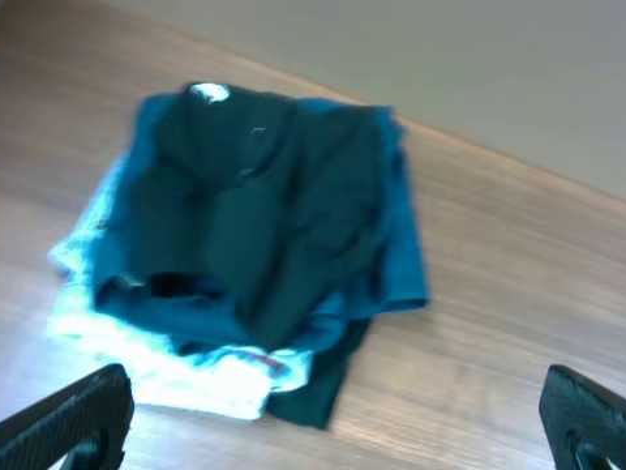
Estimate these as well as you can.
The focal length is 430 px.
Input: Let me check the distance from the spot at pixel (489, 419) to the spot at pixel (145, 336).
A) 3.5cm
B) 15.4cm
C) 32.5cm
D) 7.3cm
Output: C)
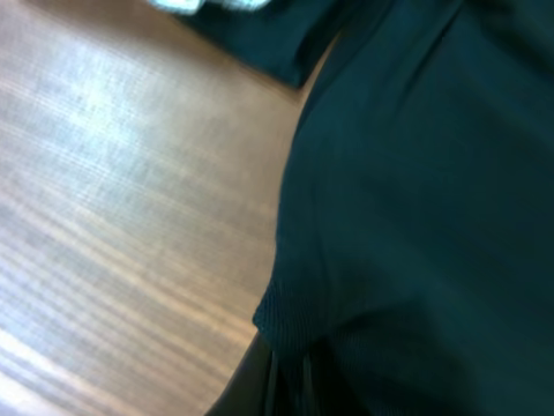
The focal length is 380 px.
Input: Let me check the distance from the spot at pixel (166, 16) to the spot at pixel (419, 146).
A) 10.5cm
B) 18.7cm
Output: B)
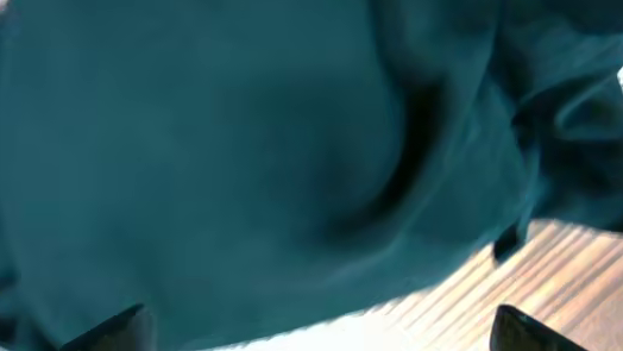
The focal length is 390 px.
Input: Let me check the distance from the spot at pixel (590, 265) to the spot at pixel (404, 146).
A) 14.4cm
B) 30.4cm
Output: A)
